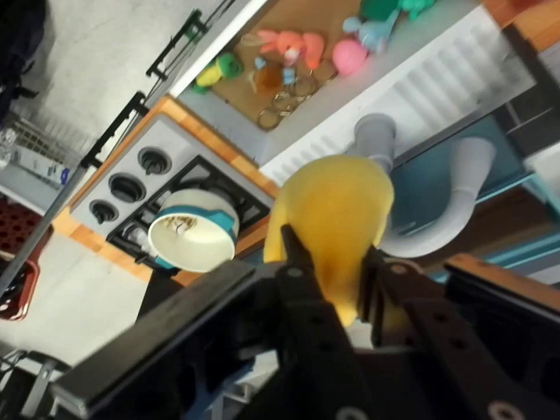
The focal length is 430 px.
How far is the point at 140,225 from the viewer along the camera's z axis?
68.7 cm

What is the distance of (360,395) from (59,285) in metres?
2.099

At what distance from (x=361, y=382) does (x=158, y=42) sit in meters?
1.138

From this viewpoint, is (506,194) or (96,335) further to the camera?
(96,335)

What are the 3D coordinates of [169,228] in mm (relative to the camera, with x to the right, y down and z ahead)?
(-161, 27, 614)

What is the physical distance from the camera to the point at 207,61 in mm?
520

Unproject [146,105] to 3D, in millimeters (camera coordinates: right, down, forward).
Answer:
(-198, -155, 626)

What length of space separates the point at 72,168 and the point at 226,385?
51.44 inches

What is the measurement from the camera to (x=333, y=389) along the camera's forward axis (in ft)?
0.243

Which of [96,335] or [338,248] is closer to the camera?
[338,248]

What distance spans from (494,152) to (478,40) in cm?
12.0

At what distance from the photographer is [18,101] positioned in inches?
49.00

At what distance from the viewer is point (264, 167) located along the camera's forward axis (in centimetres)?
59.5

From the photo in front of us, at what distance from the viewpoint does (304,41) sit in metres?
0.543

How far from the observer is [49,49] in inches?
44.11

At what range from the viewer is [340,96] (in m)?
0.537

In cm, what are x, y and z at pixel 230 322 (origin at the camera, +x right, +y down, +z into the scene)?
(-1.3, 2.9, 10.9)

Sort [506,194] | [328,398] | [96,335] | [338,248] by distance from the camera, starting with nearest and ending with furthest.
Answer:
1. [328,398]
2. [338,248]
3. [506,194]
4. [96,335]

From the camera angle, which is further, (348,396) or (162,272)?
(162,272)

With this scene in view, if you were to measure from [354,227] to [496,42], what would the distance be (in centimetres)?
38.2

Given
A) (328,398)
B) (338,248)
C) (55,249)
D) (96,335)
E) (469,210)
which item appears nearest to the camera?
(328,398)

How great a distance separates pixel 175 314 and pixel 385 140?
0.446 metres

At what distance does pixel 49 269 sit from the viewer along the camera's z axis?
1.812m
